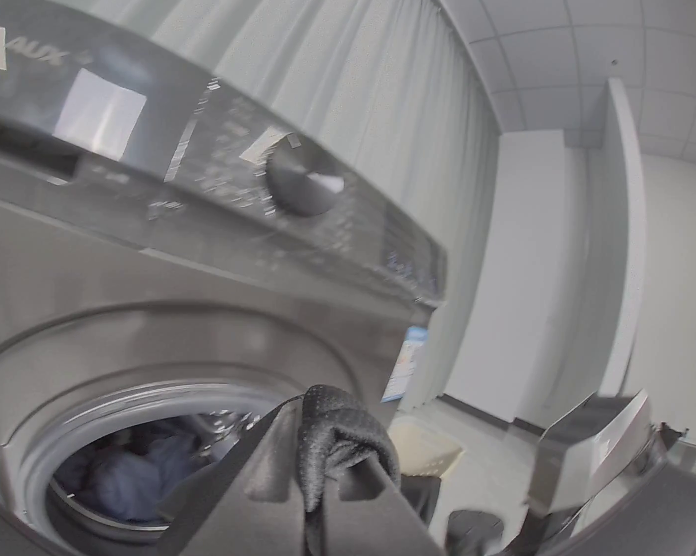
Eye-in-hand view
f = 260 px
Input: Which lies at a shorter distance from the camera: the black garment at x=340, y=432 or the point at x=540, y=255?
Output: The black garment at x=340, y=432
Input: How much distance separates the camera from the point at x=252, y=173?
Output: 5.8 inches
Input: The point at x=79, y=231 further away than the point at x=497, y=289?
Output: No
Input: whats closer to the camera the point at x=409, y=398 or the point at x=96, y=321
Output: The point at x=96, y=321
